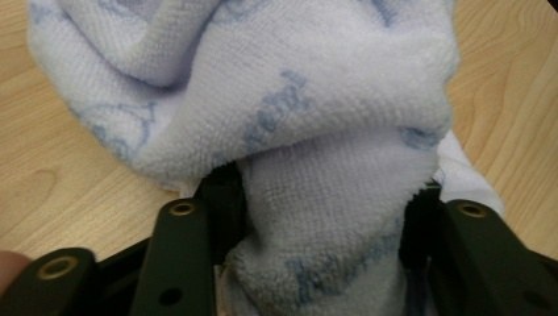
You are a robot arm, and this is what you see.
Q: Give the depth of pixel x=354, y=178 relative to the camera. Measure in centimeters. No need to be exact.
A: 7 cm
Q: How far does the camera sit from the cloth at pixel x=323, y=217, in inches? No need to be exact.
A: 3 in
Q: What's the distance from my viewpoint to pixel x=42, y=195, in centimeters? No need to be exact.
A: 12 cm
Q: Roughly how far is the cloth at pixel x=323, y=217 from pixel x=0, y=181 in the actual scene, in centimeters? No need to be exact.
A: 14 cm
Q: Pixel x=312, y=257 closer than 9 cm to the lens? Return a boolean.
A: True
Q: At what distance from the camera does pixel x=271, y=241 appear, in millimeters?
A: 76 mm
